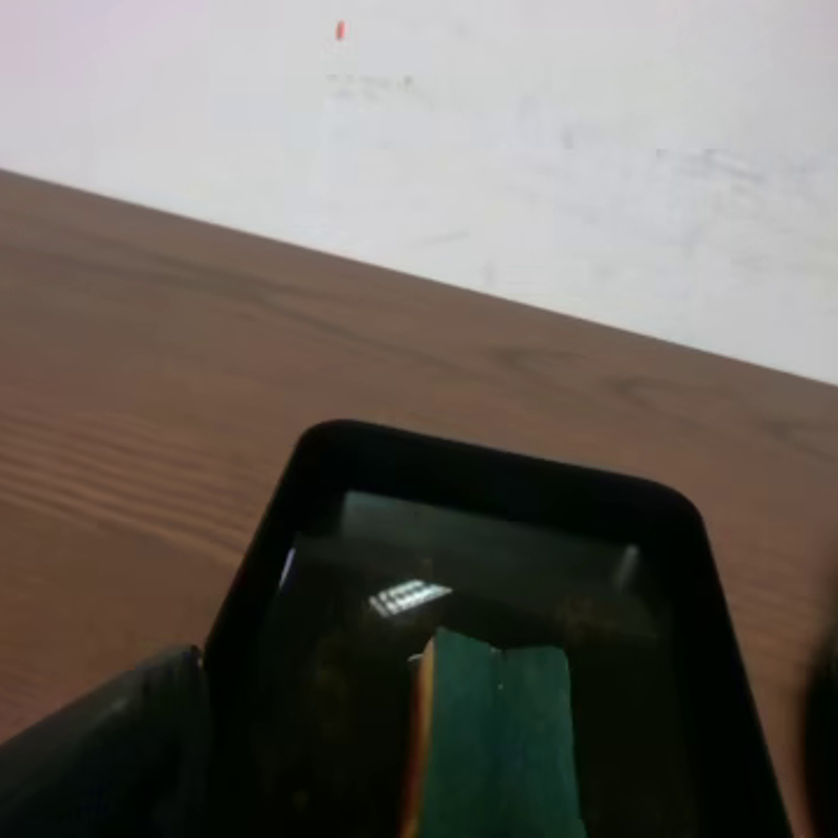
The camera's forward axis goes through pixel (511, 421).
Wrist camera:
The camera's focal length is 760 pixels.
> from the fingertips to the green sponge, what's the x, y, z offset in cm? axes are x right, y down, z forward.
(-0.5, 7.8, 13.3)
